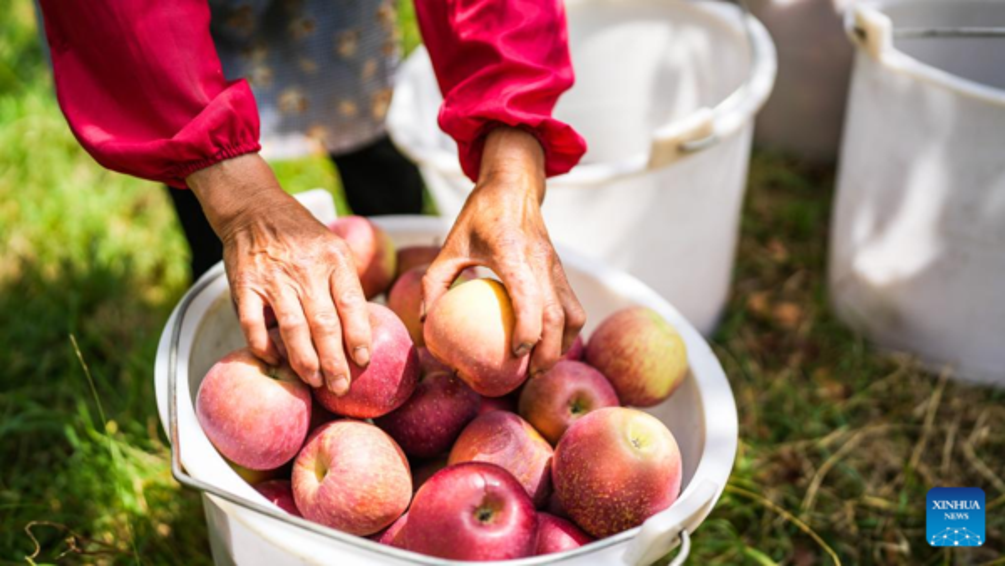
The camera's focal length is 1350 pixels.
Query: Quick check: width of the red apple at 615,469?
A) 32 mm
B) 20 mm
C) 50 mm
D) 79 mm
Result: D
Query: How far back from the lens is the red apple at 615,469?
A) 811 mm
B) 556 mm
Result: A
Query: Any idea how wide the apple at 471,516 is?
A) 38 mm
B) 75 mm
C) 146 mm
D) 20 mm
Result: B
Query: Let me know the depth of the apple at 471,516.
A) 1672 mm
B) 173 mm
C) 368 mm
D) 785 mm
Result: D
